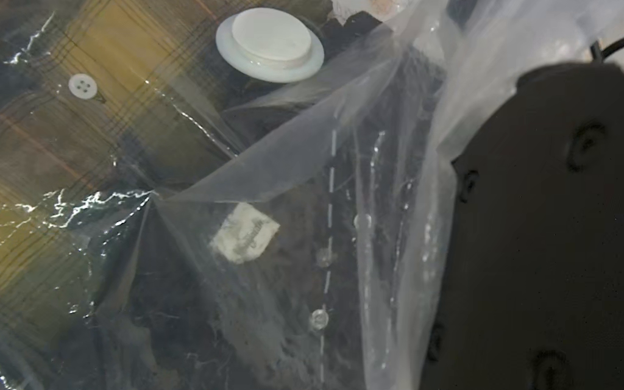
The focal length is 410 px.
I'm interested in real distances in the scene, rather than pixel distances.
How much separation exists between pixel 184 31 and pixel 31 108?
0.296ft

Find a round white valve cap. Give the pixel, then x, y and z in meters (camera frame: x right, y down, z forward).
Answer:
[269,43], at (-0.021, -0.084, 0.267)

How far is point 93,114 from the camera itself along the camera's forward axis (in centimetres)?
27.2

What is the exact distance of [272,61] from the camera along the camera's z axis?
264 mm

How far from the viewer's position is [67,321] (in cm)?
26.0

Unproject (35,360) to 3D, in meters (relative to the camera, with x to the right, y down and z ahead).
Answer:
(-0.143, 0.085, 0.260)

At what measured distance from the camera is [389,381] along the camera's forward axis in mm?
86

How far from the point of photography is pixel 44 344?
10.21 inches

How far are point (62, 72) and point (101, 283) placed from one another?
11.2 cm

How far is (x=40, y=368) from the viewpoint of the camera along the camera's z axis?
10.25 inches

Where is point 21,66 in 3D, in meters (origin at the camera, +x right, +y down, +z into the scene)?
(-0.151, -0.064, 0.276)

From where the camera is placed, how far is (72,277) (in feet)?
0.848

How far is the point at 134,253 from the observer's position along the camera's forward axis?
26.2 cm
